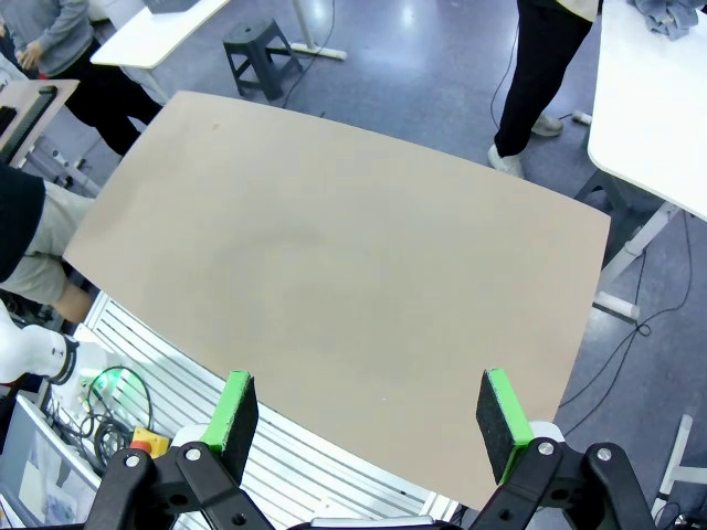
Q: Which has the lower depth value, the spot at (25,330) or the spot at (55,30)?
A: spot at (25,330)
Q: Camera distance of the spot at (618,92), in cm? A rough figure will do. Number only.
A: 80
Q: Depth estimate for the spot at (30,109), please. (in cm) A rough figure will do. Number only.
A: 128
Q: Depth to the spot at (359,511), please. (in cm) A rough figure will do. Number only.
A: 69
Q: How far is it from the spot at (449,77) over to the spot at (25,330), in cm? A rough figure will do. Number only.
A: 226
